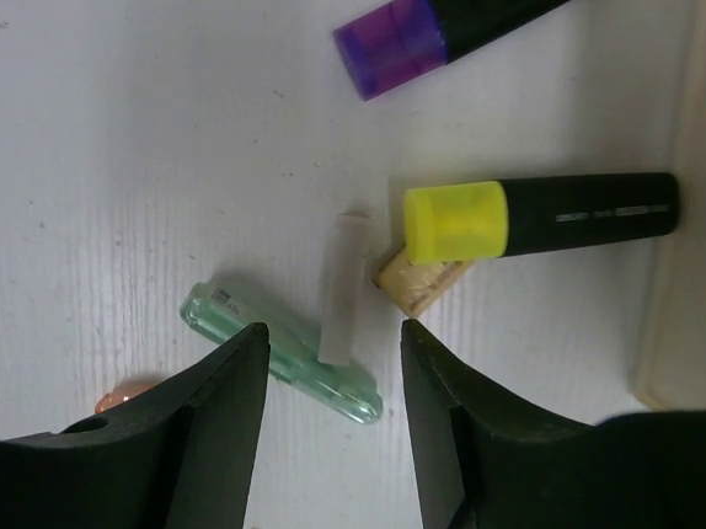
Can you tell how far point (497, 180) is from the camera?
0.172 m
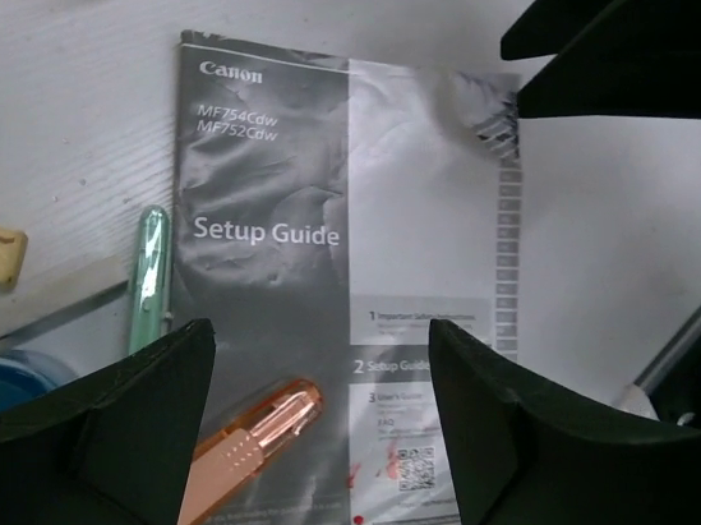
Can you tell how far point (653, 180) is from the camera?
0.386 m
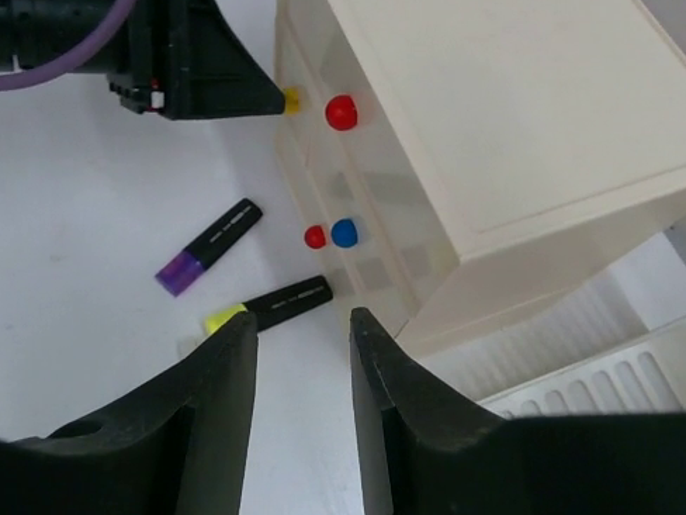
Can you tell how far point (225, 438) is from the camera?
0.101 m
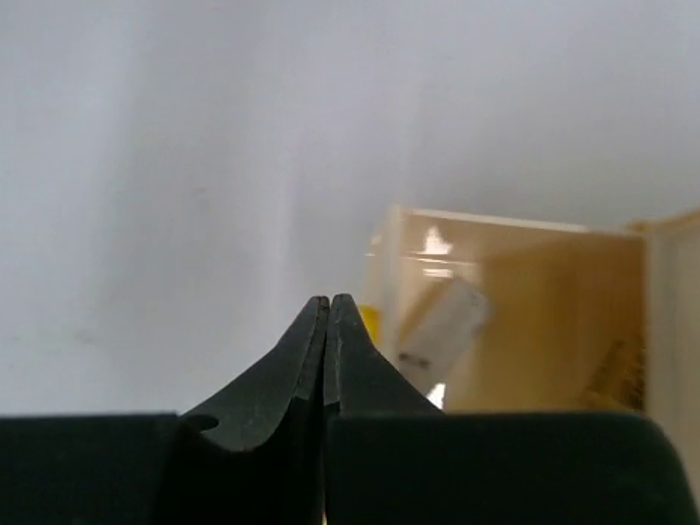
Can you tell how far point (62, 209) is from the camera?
0.315 m
